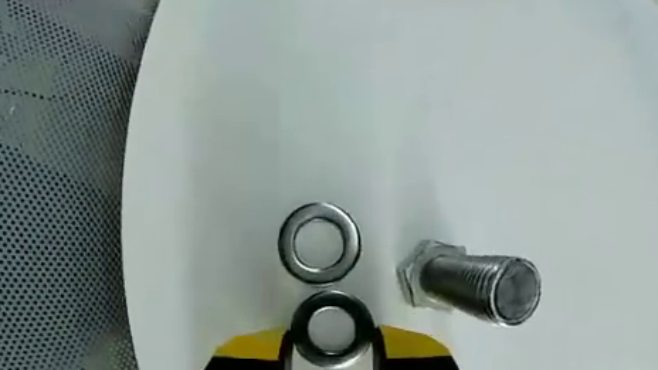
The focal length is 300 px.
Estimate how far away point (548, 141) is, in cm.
14.1
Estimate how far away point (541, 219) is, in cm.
13.3
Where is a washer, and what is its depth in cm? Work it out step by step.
Pixel: (328, 213)
Opposite edges: (278, 243), (359, 243)
Span in the image = 359 - 278 = 81 px
Physical span ≈ 3.6 cm
Distance = focal length * physical span / span in the image = 300 * 3.6 / 81 = 13.3 cm
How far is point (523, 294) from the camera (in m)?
0.062
